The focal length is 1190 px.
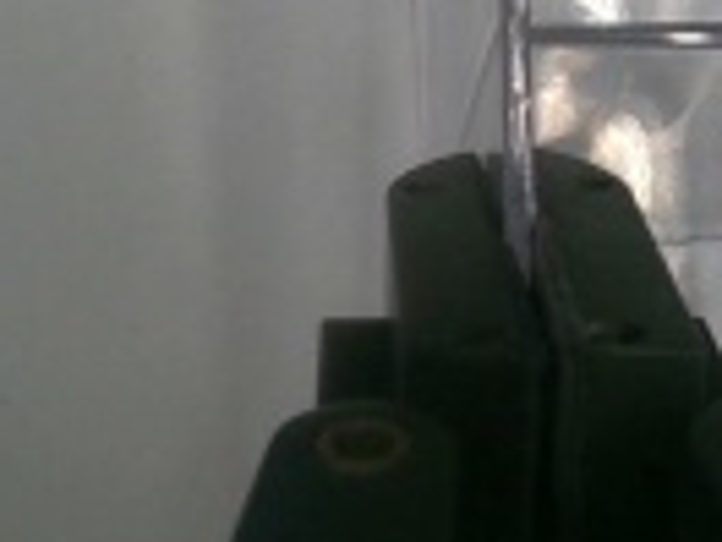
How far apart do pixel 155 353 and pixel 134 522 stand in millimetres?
29

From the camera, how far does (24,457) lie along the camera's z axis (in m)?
0.212

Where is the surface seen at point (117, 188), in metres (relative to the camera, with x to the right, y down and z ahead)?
(-0.045, -0.015, 0.221)

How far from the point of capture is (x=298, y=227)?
0.220 meters

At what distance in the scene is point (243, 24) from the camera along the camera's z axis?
22.7cm

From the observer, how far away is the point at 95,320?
217mm

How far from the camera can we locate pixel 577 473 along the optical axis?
7.8 cm

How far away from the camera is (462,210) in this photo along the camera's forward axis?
0.100 metres

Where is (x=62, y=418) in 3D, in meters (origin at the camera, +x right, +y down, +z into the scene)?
(-0.052, 0.026, 0.214)

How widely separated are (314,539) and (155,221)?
16.1 cm

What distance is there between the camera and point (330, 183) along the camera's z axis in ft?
0.726

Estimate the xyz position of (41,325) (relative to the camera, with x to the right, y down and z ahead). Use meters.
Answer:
(-0.057, 0.009, 0.216)

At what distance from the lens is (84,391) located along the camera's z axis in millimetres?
214

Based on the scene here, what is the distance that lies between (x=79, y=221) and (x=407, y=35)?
0.233 ft

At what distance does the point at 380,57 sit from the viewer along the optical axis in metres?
0.226
